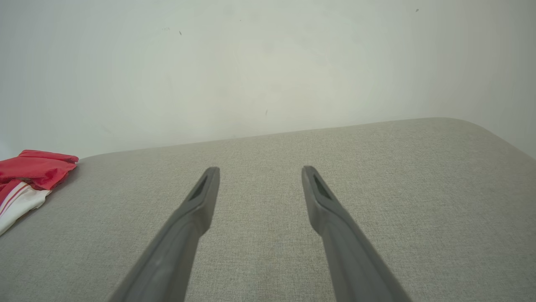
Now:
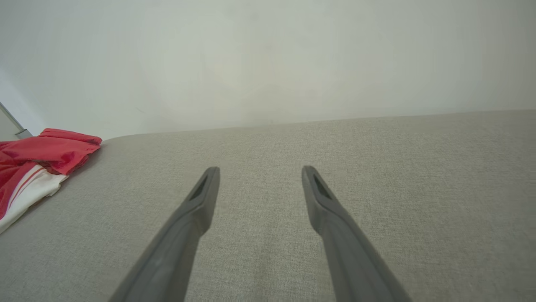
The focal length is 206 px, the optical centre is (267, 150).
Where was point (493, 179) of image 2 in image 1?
[371, 165]
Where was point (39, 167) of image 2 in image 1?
[24, 184]
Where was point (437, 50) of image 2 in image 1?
[354, 78]
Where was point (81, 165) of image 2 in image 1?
[62, 181]
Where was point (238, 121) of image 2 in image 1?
[206, 137]
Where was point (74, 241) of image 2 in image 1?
[72, 237]
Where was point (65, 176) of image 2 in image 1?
[49, 191]
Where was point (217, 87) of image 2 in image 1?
[185, 108]
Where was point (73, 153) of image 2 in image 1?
[56, 170]
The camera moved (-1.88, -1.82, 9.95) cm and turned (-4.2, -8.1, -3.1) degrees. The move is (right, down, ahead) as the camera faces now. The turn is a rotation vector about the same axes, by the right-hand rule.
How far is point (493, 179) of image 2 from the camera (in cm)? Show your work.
Match in image 1: (371, 165)
Lens distortion: too large to triangulate
Depth ≈ 18.7 cm
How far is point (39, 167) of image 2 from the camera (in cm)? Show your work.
Match in image 1: (24, 184)
Lens distortion: too large to triangulate
Depth ≈ 34.5 cm
